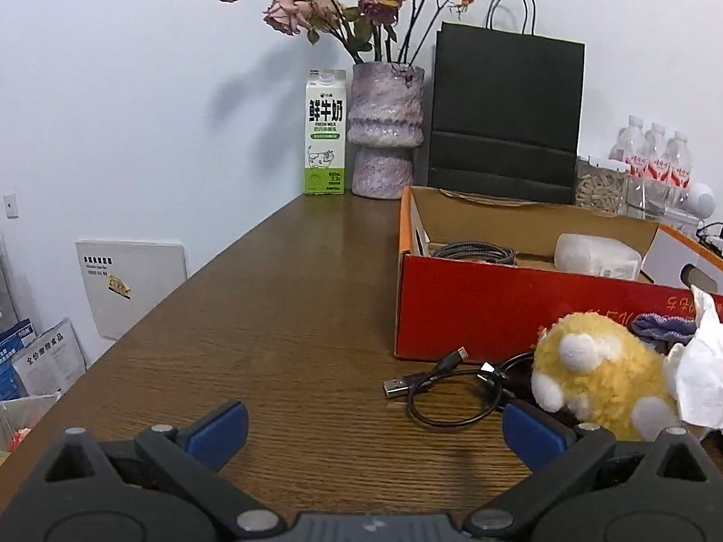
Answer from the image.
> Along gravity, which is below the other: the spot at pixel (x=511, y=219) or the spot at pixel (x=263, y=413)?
The spot at pixel (x=263, y=413).
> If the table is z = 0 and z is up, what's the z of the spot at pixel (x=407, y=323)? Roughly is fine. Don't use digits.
Three centimetres.
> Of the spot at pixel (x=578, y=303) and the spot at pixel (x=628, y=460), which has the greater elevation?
The spot at pixel (x=628, y=460).
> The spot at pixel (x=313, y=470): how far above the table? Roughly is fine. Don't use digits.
Zero centimetres.
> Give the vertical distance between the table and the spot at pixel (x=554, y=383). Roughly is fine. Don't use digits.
Four centimetres.
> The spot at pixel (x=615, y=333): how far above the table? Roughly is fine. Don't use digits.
Seven centimetres.
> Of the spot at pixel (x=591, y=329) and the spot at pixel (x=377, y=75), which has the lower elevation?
The spot at pixel (x=591, y=329).
